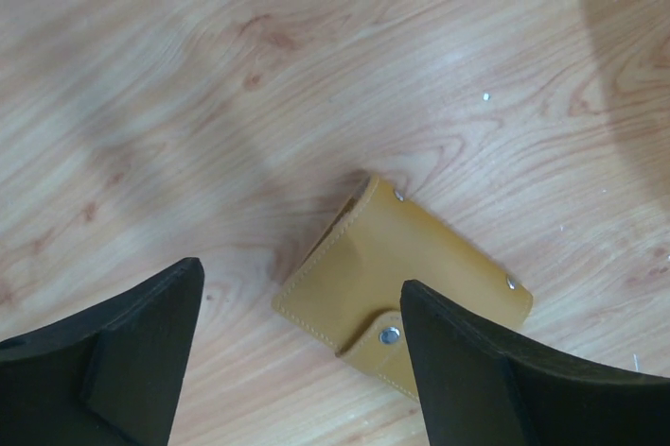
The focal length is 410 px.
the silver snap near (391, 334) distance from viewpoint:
189 millimeters
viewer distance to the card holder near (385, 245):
178 millimeters
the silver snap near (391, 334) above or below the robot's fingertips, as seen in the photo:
below
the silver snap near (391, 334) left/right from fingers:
44 millimeters to the right
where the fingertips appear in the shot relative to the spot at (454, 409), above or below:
above
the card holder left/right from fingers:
39 millimeters to the right
